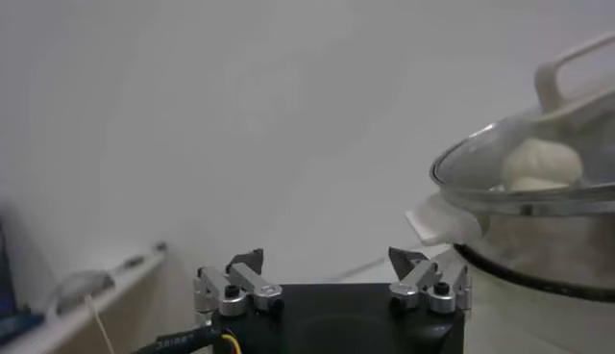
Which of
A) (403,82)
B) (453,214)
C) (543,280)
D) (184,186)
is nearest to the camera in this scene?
(543,280)

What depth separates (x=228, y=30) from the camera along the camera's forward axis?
0.603m

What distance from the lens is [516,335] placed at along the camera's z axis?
26.6 centimetres

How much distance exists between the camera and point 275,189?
2.114ft

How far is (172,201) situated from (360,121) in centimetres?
41.9

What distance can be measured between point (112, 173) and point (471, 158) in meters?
0.662

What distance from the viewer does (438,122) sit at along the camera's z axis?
60.6 centimetres

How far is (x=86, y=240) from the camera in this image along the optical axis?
686 mm

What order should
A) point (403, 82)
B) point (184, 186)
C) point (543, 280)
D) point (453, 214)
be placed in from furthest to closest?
1. point (184, 186)
2. point (403, 82)
3. point (453, 214)
4. point (543, 280)

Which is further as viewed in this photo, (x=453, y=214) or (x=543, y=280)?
(x=453, y=214)

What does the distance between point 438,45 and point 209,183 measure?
1.697ft

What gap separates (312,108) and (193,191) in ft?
0.976

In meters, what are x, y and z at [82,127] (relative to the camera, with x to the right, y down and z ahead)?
(-0.459, -0.111, 0.640)

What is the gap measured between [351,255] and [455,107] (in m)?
0.355

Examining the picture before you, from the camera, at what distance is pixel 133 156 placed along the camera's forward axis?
64.8 cm

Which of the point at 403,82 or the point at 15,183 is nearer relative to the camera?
the point at 403,82

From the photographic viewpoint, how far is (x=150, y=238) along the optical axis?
676mm

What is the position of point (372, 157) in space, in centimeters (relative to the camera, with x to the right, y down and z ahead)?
(12.7, -4.9, 62.3)

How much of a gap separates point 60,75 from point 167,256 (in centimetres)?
42.0

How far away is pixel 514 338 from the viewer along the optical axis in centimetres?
27.1

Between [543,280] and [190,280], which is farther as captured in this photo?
[190,280]

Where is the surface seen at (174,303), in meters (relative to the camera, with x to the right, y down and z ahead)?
(-0.294, 0.267, 0.696)

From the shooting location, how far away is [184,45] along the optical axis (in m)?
0.611
